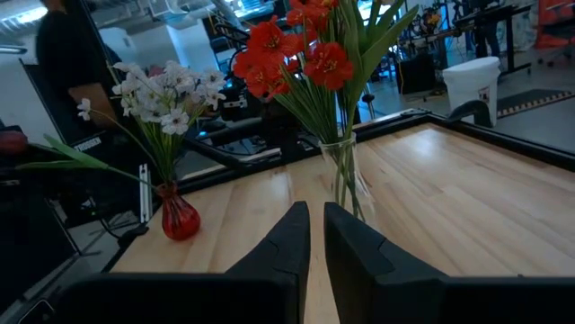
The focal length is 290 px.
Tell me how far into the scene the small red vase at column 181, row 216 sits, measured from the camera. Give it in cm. ~52.7 cm
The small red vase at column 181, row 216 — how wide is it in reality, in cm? ~5.6 cm
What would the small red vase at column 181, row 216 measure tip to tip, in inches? ~3.8 in
